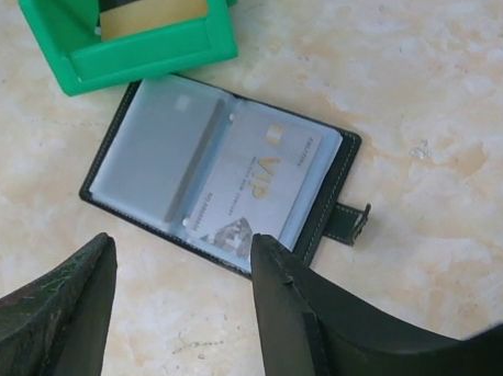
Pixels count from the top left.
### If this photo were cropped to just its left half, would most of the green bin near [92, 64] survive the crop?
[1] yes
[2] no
[1]

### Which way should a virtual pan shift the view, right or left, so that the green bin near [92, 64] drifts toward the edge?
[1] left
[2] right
[2]

